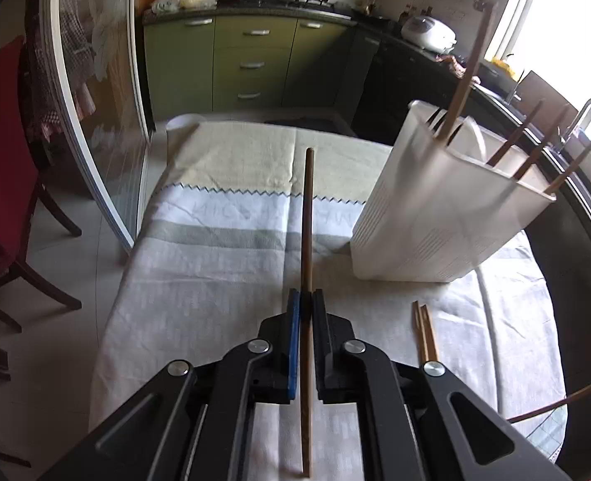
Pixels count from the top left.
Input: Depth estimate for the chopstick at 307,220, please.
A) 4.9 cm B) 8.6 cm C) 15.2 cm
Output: C
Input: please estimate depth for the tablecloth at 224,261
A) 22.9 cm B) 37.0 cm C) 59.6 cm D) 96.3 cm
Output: A
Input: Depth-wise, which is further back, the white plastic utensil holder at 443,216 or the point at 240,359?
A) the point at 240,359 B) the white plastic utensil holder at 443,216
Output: B
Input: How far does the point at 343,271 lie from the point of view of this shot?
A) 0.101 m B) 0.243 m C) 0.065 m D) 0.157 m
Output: B
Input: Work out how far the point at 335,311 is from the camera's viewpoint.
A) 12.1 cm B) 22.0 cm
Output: B
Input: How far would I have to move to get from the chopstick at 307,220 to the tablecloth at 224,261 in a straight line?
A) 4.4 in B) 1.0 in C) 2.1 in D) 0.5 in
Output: A
